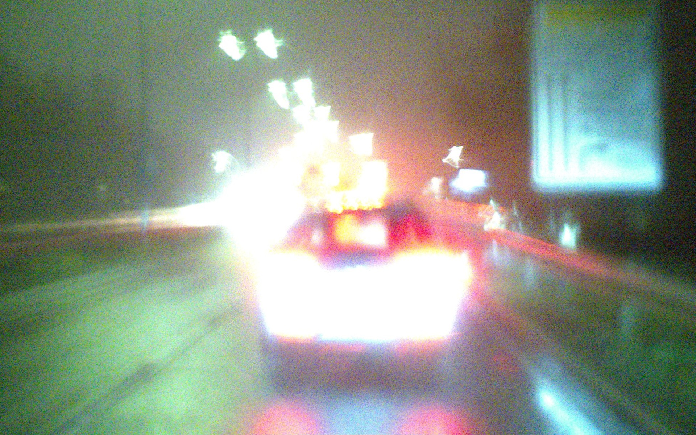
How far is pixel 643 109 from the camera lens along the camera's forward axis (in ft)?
69.6

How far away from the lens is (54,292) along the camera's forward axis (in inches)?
790

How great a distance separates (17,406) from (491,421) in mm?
3455

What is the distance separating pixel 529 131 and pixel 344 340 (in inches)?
483

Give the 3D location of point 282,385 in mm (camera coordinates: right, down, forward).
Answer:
(-498, 1348, 9783)

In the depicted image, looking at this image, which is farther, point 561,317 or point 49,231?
point 49,231

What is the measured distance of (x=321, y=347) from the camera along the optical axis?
9.76m

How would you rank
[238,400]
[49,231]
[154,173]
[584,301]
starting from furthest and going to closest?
1. [154,173]
2. [49,231]
3. [584,301]
4. [238,400]

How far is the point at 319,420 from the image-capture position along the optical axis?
939 centimetres

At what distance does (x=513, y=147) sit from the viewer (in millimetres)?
21415

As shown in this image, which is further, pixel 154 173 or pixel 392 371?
pixel 154 173

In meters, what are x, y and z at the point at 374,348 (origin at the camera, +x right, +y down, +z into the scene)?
(0.22, 1.05, 9.76)

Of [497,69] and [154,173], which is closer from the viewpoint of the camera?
[497,69]

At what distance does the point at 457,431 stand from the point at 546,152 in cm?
1356

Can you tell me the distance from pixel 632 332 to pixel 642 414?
4660 mm

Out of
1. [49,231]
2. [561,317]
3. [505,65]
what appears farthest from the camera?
[49,231]

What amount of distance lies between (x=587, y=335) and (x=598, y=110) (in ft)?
29.3

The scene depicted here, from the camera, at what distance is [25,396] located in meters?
9.64

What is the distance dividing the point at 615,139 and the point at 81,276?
10.6 metres

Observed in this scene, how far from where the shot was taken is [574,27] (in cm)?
2122

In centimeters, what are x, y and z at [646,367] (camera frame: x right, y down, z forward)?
(264, 134, 1086)

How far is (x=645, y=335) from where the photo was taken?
13.3 meters

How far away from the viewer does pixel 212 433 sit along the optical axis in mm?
8240
